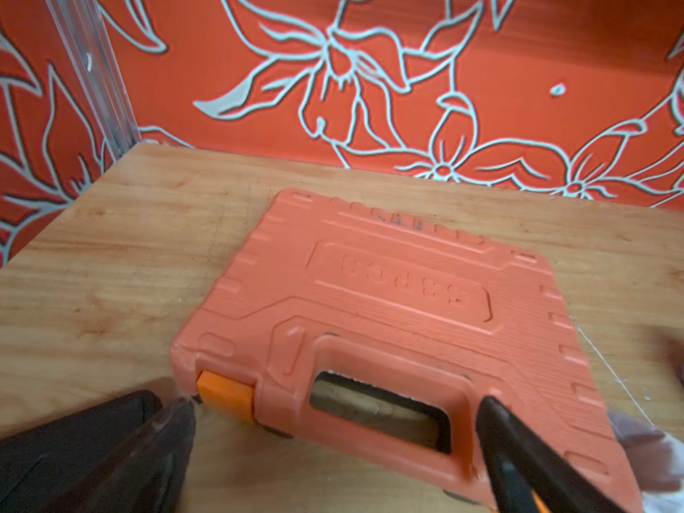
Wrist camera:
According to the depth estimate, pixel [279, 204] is 26 cm from the camera.
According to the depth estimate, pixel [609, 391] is 25 cm from the camera.
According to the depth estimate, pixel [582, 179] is 48 cm from the camera.
